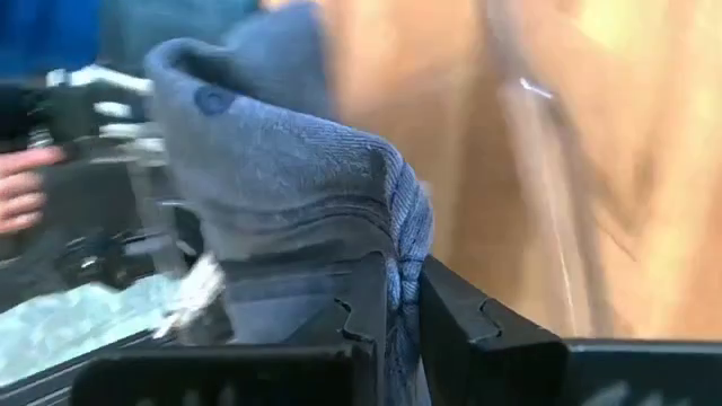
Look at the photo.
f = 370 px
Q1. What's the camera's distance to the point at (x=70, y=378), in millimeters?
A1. 252mm

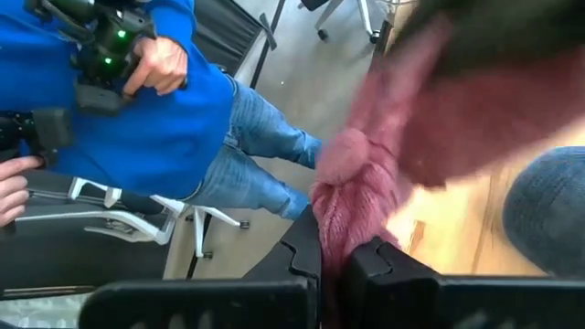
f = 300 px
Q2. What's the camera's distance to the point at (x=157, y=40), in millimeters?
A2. 533mm

